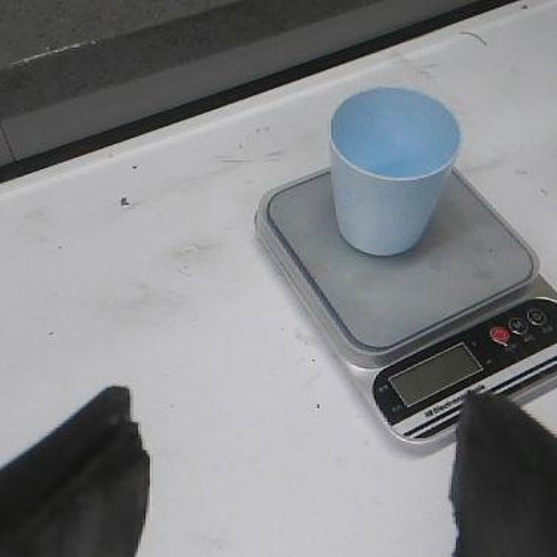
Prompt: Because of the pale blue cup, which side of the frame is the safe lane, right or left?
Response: left

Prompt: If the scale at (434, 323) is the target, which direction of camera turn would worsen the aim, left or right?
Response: left

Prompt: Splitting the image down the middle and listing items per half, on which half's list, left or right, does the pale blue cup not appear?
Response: left

